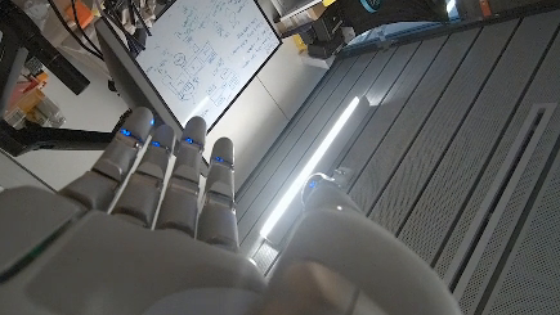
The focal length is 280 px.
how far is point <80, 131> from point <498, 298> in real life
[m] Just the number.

1.52

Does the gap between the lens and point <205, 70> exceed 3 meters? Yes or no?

No.

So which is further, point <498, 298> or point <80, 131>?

point <498, 298>

